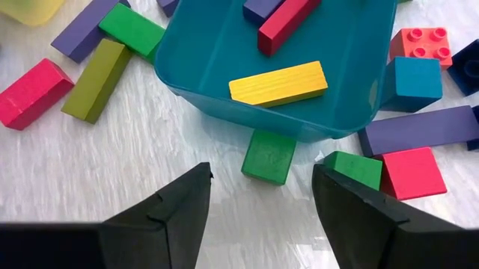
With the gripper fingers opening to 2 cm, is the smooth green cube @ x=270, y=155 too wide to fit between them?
Yes.

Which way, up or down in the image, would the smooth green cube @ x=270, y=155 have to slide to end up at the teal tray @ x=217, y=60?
Up.

